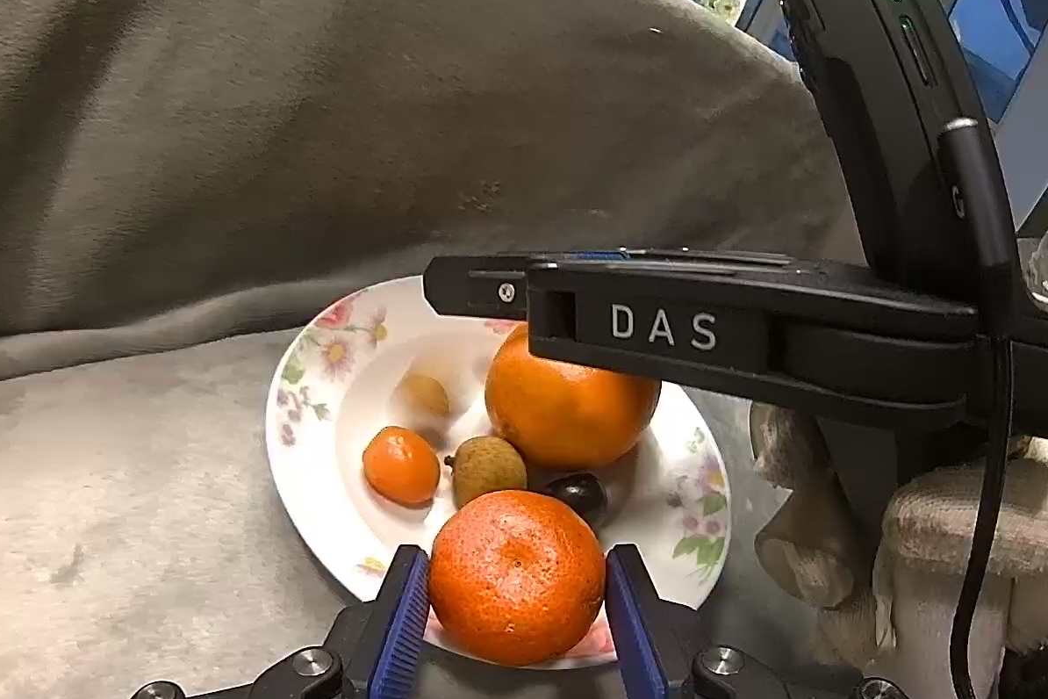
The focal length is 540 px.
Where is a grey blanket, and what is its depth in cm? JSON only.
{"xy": [155, 104], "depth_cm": 13.1}
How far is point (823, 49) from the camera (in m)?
0.065
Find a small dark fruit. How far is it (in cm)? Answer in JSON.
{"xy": [584, 485], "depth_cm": 19.1}
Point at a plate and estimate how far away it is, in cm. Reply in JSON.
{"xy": [331, 397], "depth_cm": 18.7}
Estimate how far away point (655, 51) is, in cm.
20.9
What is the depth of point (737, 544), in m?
0.229
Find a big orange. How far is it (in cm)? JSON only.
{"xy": [516, 580], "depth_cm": 10.6}
